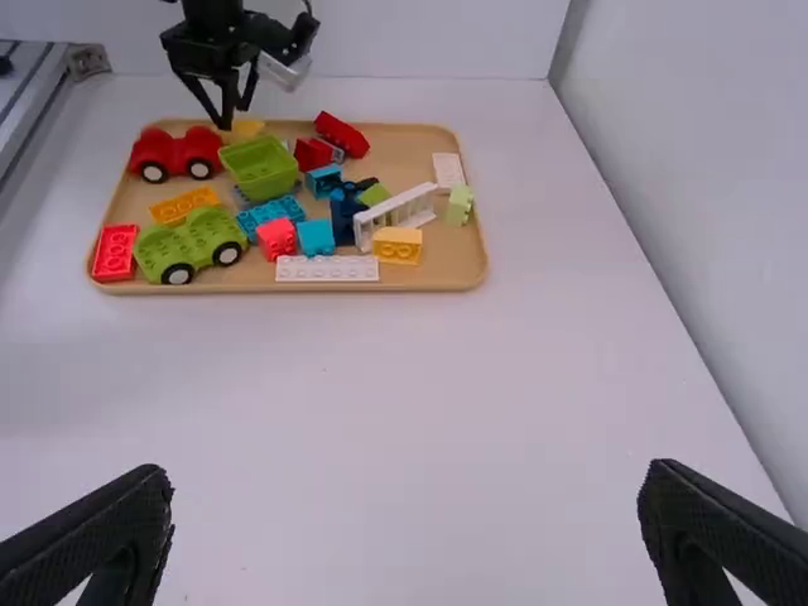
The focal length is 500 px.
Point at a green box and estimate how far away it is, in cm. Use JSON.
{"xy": [261, 167], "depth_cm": 53.0}
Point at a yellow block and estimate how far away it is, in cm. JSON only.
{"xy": [397, 245], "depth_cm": 48.1}
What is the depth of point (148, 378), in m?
0.400
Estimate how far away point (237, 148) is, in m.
0.514
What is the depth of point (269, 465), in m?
0.366
